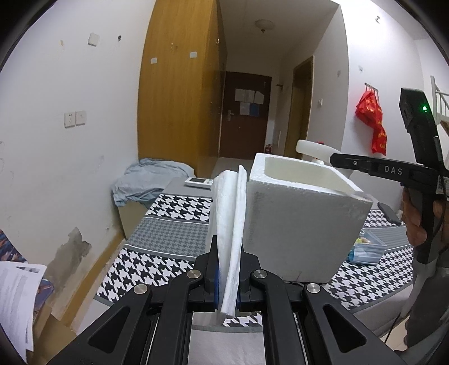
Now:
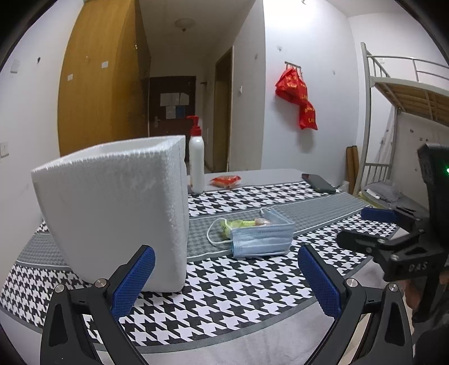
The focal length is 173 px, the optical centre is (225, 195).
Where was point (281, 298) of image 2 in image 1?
[375, 291]
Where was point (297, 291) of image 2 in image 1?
[382, 288]
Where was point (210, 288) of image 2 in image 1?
[342, 281]
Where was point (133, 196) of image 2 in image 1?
[351, 222]
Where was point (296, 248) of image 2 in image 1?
[380, 262]
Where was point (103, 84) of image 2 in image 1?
[192, 73]
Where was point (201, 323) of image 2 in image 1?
[341, 302]
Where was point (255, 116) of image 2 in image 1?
[334, 132]
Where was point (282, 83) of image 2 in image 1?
[362, 105]
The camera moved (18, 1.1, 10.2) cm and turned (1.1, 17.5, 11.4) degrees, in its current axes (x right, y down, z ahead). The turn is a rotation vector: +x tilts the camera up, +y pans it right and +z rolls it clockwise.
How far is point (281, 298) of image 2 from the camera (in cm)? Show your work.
In image 1: (375, 291)
Lens distortion: too large to triangulate
Estimated depth: about 17.2 cm
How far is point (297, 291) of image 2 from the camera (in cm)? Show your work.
In image 1: (382, 288)
Lens distortion: too large to triangulate
Estimated depth: about 18.0 cm
